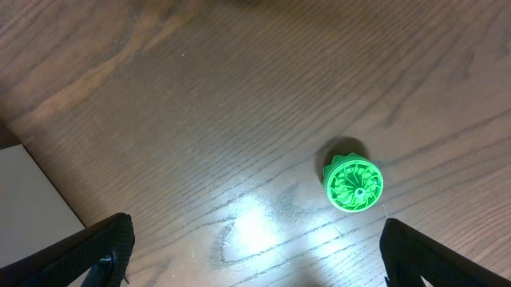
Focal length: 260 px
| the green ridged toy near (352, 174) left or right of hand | right |
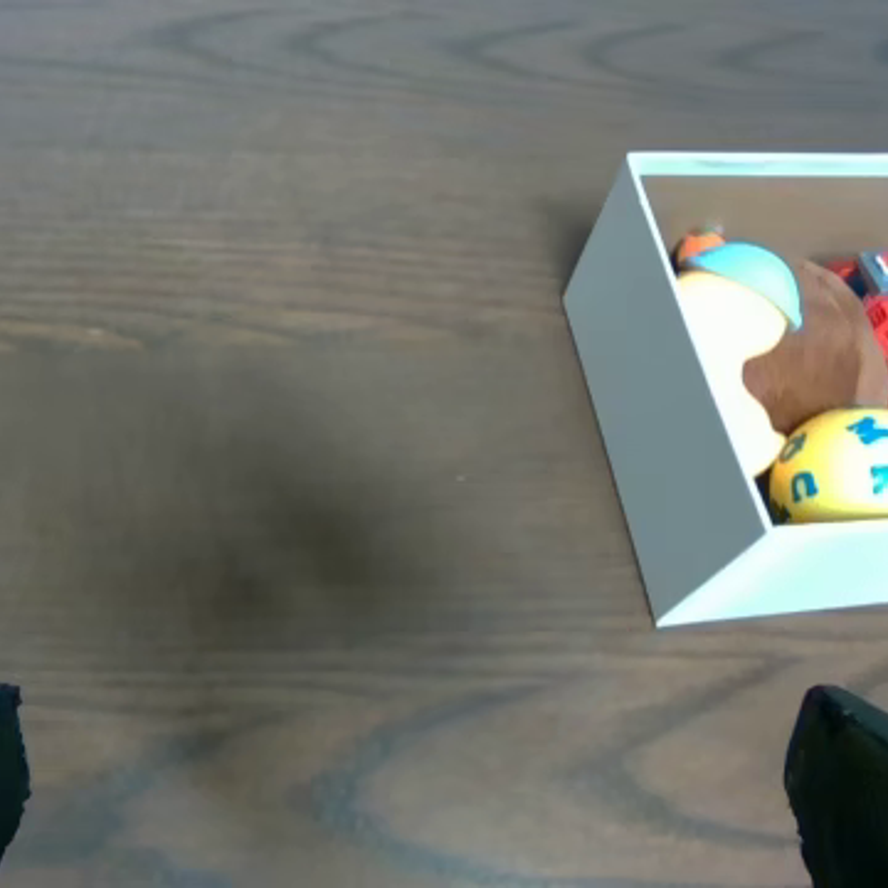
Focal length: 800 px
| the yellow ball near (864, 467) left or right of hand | right |
